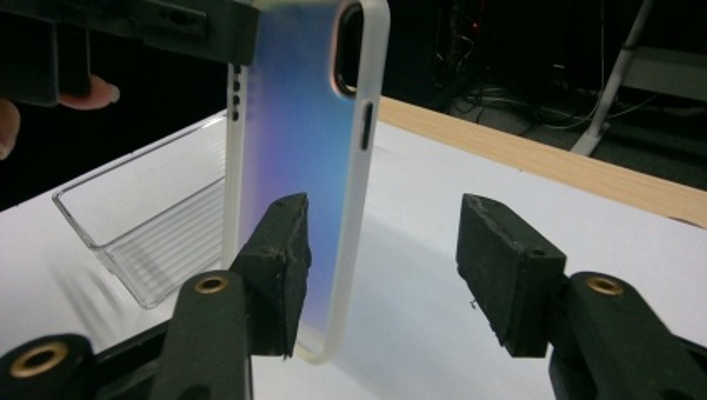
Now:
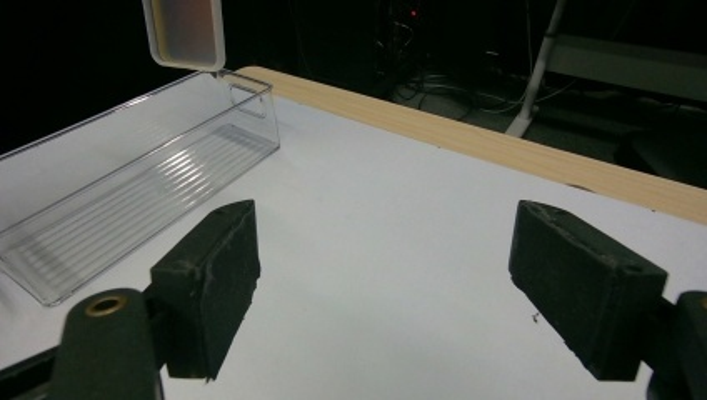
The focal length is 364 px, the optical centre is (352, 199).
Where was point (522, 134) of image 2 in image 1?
[590, 152]
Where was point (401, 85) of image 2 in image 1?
[458, 98]
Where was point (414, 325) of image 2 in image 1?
[507, 364]
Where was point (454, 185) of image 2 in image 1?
[541, 213]
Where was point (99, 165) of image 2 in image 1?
[187, 175]
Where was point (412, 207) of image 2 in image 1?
hidden
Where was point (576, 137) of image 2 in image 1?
[653, 158]
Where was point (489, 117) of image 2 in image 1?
[552, 133]
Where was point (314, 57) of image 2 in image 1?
hidden
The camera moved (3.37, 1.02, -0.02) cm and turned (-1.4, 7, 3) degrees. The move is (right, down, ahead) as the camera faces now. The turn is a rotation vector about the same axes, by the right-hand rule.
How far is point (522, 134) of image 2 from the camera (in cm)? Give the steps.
In image 1: (590, 152)
Lens distortion: small
With the camera's turn undone = (590, 152) rotated by (1.4, -7, -3) degrees = (529, 136)
Disparity in x = 529 − 522 = 7 px, too small to triangulate
Depth by eye ≈ 153.7 cm
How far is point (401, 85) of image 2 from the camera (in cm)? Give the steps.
In image 1: (458, 98)
Lens distortion: small
With the camera's turn undone = (458, 98) rotated by (1.4, -7, -3) degrees = (406, 87)
Disparity in x = 406 − 401 = 5 px, too small to triangulate
Depth by eye ≈ 192.2 cm
